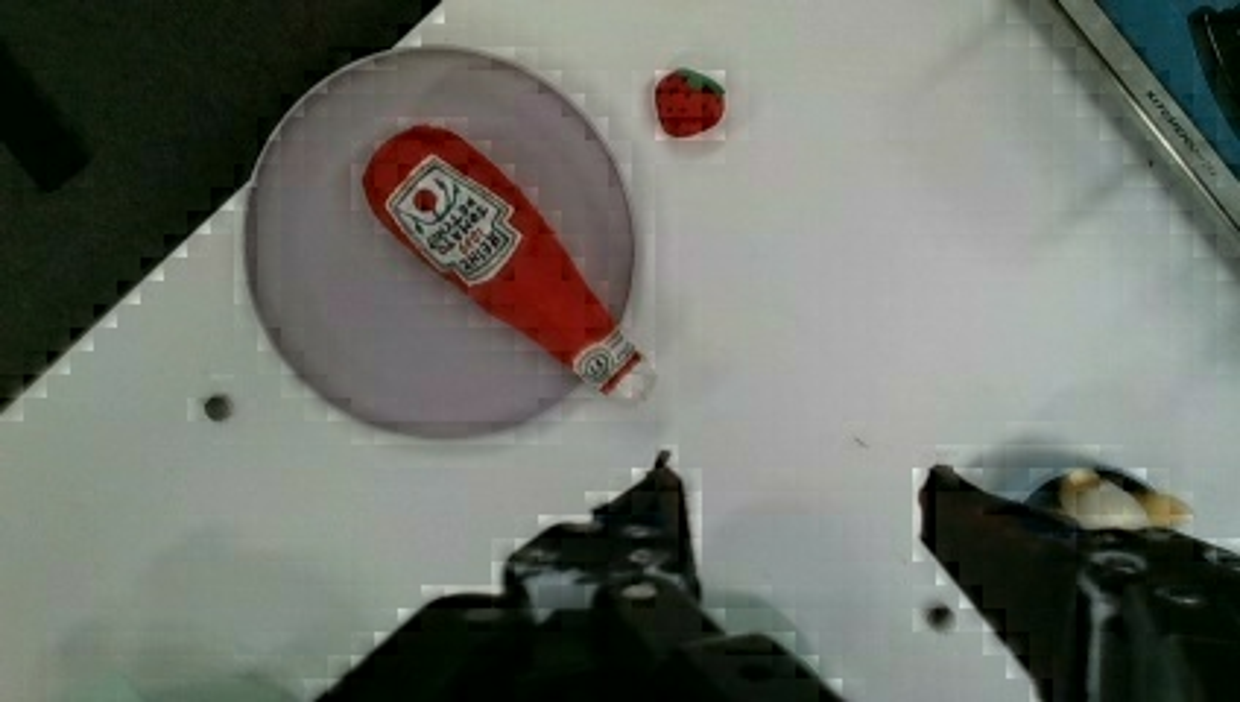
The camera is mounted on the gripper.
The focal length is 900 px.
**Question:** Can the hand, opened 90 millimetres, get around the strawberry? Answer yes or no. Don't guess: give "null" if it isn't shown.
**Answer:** yes

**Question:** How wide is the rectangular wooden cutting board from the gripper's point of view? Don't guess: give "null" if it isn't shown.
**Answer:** null

